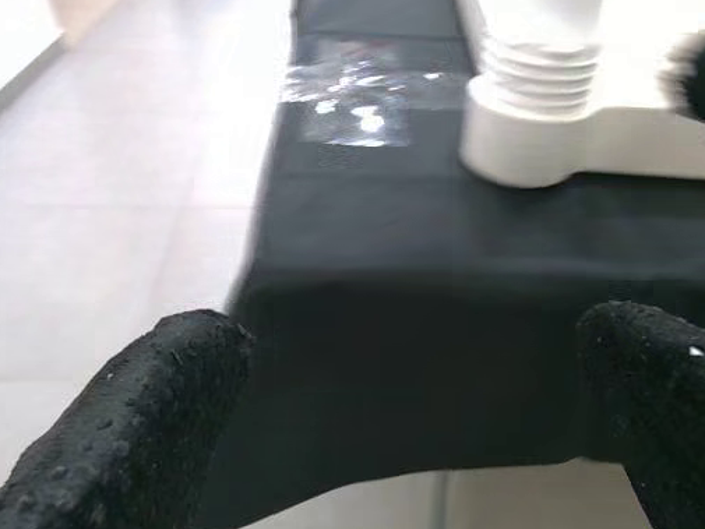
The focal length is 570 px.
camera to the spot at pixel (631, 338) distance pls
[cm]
approx. 8.6 centimeters

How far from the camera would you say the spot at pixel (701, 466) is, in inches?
approx. 2.6 inches

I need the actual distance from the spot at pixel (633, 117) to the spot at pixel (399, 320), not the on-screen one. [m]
approx. 0.154 meters

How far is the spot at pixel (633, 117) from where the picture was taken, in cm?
approx. 27.4 centimeters

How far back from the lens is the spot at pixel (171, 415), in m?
approx. 0.072 meters

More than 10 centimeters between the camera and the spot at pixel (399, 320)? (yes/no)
yes

